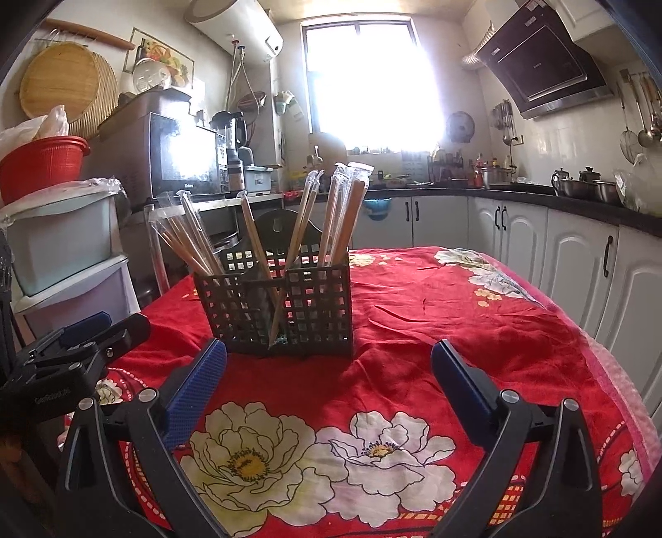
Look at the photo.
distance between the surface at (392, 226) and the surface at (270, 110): 131 cm
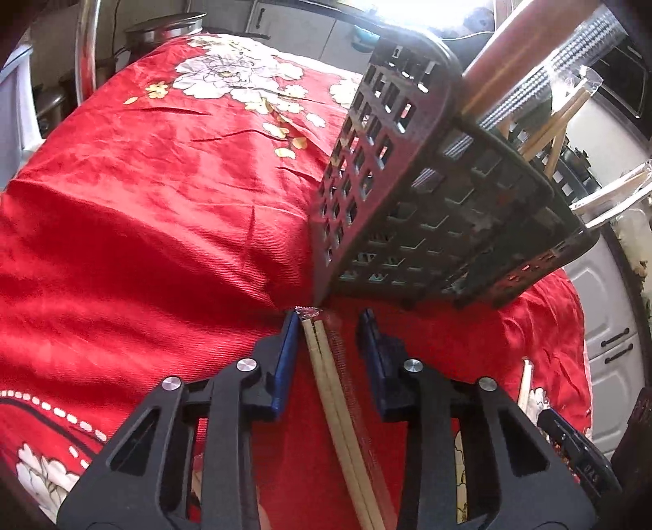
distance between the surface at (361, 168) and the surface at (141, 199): 11 cm
